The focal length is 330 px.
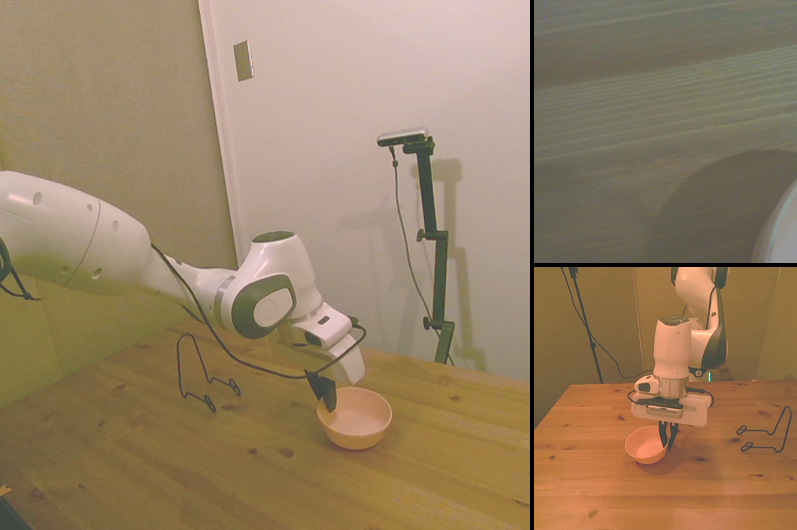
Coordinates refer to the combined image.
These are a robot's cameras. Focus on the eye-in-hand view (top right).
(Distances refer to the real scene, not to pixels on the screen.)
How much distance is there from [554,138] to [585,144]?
1.7 centimetres

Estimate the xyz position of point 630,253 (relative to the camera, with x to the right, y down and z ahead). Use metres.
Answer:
(-0.017, 0.059, 0.162)

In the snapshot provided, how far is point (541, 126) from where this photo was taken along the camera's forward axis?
0.18 metres

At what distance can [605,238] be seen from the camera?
0.539 feet

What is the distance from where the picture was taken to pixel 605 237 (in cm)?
16.5

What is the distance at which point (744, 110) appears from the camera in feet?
0.61

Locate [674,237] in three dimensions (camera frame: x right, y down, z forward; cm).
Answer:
(0.5, 5.2, 16.4)

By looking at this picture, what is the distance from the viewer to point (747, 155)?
0.580 feet

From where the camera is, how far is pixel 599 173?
6.85 inches

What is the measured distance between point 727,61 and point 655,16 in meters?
0.05

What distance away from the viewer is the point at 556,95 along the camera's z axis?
0.19 meters

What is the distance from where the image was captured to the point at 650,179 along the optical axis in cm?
17.4

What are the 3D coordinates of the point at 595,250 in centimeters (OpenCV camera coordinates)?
(-3.4, 5.7, 16.3)

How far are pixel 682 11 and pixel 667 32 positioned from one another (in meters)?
0.02

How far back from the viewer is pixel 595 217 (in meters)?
0.17

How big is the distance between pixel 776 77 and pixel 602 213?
0.12 metres

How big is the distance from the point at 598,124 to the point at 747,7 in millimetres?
116

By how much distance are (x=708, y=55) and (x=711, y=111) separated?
36 millimetres
